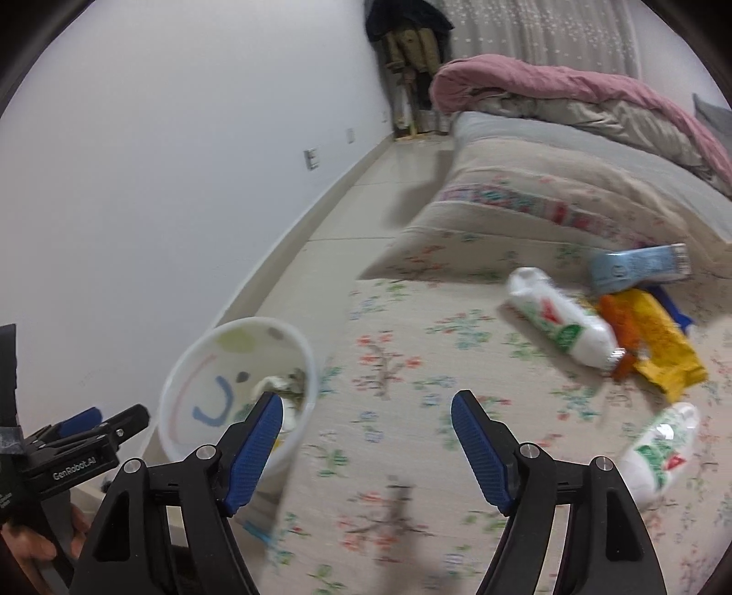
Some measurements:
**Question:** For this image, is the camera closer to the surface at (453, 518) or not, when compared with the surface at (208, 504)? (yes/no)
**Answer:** no

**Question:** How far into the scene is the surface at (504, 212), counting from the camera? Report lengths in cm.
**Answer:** about 21.6 cm

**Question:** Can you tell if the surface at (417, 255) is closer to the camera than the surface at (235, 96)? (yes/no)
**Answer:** yes

